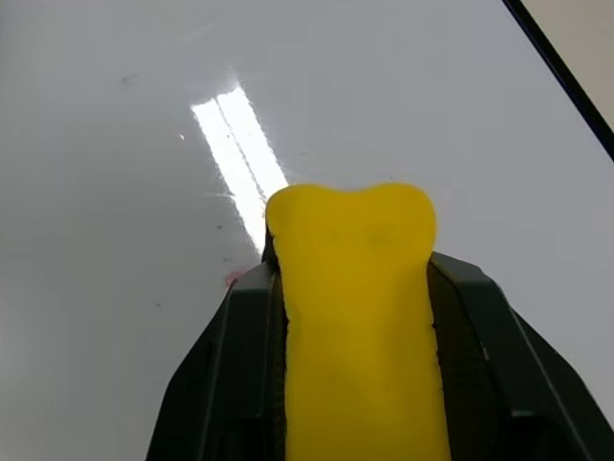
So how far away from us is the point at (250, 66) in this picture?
0.138 m
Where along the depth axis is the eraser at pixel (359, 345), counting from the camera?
0.081 m
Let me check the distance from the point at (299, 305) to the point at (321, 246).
0.013 m
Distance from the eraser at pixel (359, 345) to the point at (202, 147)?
0.073 m
